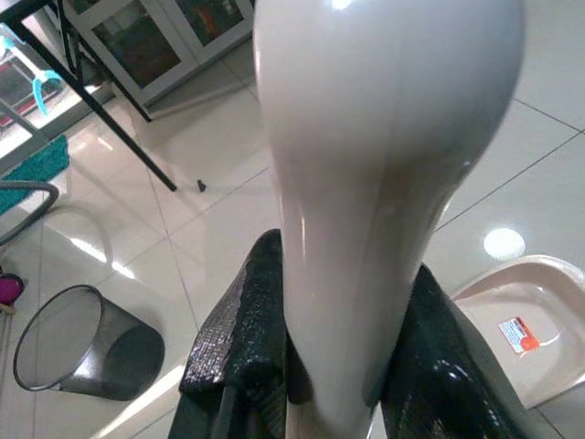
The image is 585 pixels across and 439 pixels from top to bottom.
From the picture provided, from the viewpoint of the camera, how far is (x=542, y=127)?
3.082 feet

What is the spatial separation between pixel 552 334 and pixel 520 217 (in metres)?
0.262

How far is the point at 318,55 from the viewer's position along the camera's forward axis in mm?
52

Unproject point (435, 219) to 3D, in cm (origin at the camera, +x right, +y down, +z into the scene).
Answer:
(2.3, 0.0, 6.2)

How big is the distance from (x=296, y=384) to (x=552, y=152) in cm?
104.9

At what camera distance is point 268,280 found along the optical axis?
65 mm

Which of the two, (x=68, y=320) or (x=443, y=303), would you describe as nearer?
(x=443, y=303)

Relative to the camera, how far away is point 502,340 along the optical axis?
0.733 metres

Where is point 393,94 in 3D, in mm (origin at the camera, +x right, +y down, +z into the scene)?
(13, -17, 51)

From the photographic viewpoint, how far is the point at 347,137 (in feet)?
0.177

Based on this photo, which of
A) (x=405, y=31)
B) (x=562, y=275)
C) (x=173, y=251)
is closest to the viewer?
(x=405, y=31)

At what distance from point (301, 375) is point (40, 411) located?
1.329 metres

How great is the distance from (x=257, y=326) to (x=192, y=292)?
108.6 centimetres

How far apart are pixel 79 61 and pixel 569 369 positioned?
147.8cm

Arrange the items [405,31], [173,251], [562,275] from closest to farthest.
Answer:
[405,31] → [562,275] → [173,251]

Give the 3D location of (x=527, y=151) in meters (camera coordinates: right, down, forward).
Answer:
(0.574, -0.167, 0.921)

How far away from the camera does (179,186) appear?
1372 mm

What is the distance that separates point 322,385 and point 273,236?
0.099ft

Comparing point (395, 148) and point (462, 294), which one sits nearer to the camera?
point (395, 148)

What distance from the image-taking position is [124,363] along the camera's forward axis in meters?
0.888

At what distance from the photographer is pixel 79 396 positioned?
1.029 meters

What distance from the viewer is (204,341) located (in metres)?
0.059
